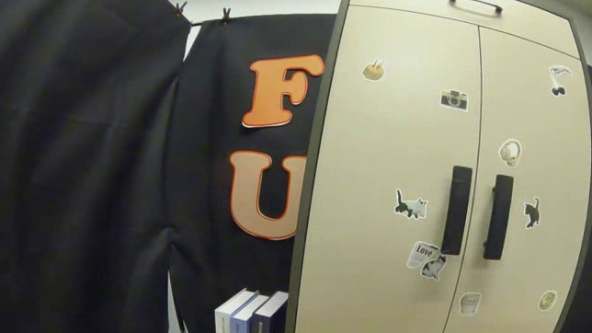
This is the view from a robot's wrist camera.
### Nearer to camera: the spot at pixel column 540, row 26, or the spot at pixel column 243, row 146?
The spot at pixel column 540, row 26.

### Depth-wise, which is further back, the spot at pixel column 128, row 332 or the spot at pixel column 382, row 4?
The spot at pixel column 128, row 332.

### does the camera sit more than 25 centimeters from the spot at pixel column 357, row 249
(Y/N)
Y.

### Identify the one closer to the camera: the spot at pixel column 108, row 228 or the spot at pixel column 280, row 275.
The spot at pixel column 108, row 228.

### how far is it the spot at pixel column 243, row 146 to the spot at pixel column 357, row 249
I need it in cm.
72.1 centimeters.

